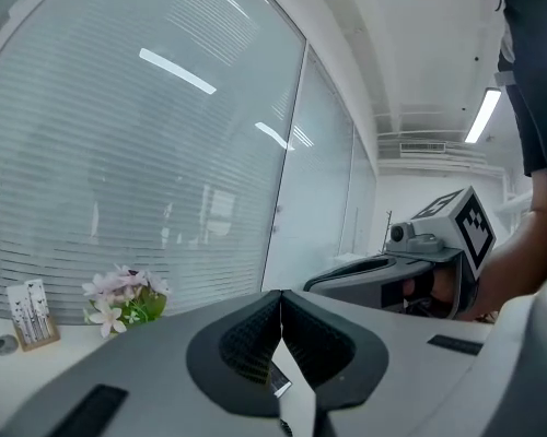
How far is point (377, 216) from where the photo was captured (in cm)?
290.0

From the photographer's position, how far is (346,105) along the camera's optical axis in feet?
4.425

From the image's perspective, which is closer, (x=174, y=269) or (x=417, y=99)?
(x=174, y=269)

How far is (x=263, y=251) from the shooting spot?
2.484ft

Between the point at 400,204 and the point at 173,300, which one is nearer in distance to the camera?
the point at 173,300

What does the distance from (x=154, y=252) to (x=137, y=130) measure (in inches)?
13.25

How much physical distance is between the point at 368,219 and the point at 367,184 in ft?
1.980

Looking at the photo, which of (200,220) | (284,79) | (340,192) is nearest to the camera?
(200,220)

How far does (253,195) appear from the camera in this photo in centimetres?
66.8

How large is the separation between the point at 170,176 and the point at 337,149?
127.3cm

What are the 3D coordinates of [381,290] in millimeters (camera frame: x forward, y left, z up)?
(109, -83, -57)

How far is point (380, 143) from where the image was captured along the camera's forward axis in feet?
9.271

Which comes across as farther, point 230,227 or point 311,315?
point 230,227

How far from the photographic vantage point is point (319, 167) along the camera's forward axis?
104.5 centimetres

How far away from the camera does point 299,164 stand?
856mm

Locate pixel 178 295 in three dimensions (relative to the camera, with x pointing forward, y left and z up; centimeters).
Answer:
(47.9, 31.0, -25.5)

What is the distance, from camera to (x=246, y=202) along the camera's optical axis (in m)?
0.647

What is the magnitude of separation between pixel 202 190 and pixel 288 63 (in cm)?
84.0

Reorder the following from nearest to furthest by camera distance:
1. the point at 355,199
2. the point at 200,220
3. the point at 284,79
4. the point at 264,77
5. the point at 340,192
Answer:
the point at 200,220
the point at 264,77
the point at 284,79
the point at 340,192
the point at 355,199

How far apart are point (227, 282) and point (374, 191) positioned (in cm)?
311.9

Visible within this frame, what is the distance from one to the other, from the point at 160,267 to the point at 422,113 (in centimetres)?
389.2

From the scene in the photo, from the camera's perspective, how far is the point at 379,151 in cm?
285.1

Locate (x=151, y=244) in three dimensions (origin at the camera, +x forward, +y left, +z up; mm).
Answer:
(405, 342, -75)
